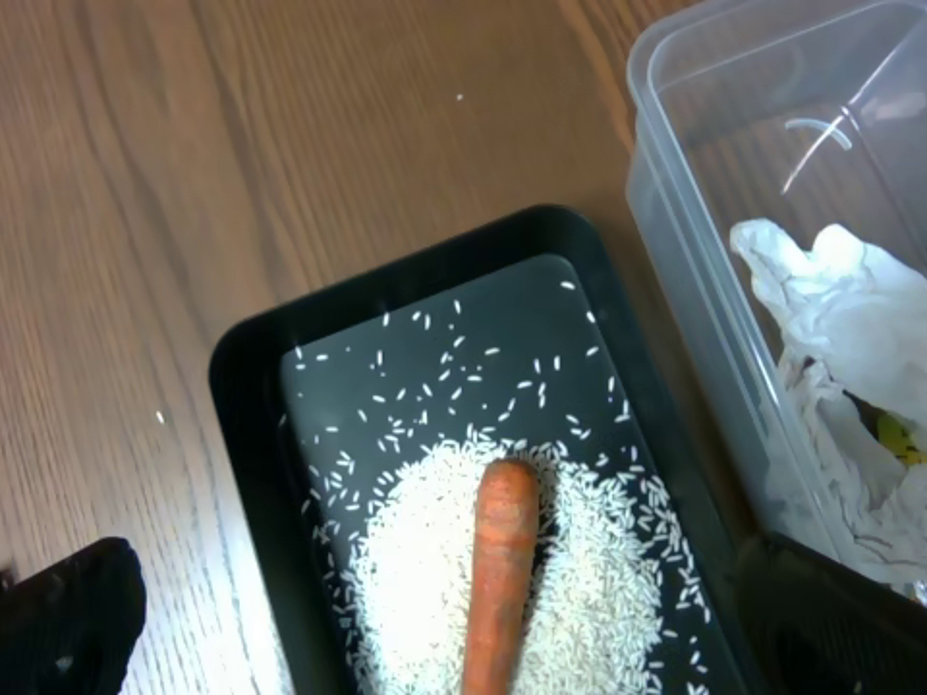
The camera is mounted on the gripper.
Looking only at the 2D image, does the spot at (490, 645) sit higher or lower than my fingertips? The spot at (490, 645) is lower in the 2D image.
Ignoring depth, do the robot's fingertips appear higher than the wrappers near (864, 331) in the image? No.
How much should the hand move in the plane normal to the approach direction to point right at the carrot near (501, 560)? Aligning the claw with the carrot near (501, 560) in the tool frame takes 29 mm right and 125 mm down.
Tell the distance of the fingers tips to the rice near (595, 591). About 212 mm from the rice near (595, 591).
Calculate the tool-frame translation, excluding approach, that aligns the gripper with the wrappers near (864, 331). The gripper should go 176 mm right and 33 mm down.
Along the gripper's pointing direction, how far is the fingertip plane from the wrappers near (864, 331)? That'd be 161 mm.
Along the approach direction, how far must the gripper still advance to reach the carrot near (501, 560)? Around 128 mm forward.
